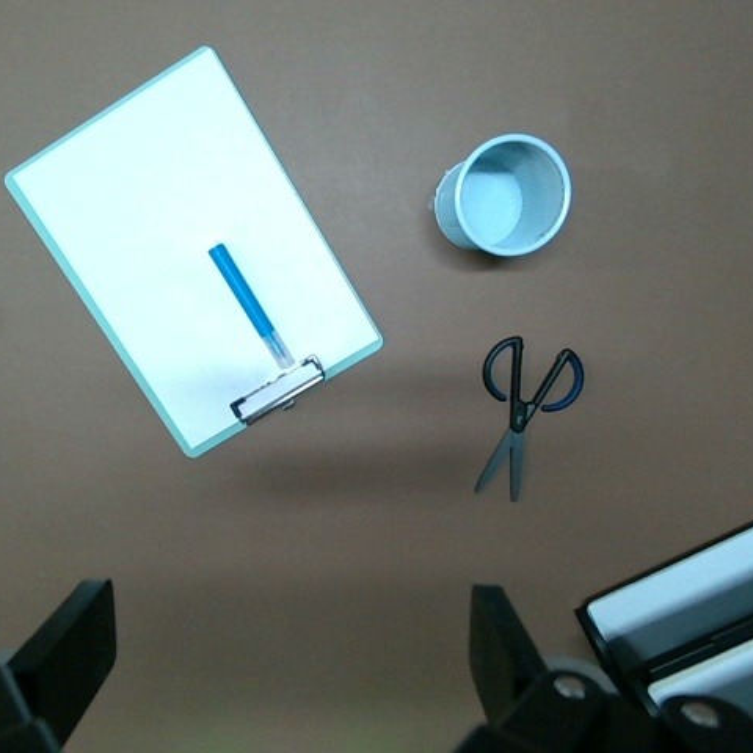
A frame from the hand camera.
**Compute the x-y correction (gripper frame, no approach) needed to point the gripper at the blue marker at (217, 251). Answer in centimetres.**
Left: 9.4 cm and up: 12.9 cm.

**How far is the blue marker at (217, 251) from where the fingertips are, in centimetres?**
43.0 cm.

